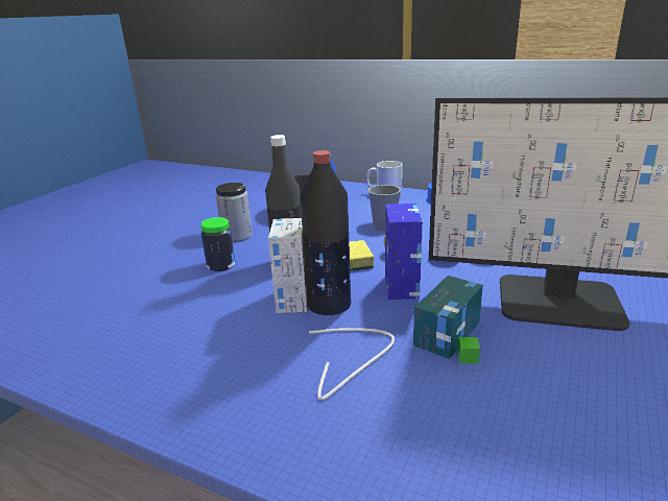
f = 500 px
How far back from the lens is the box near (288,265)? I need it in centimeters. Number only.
95.1
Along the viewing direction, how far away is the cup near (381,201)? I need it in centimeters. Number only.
129.5
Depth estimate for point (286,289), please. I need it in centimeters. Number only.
97.3
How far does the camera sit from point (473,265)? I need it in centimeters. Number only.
114.4
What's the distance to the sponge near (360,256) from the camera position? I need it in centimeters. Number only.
114.0
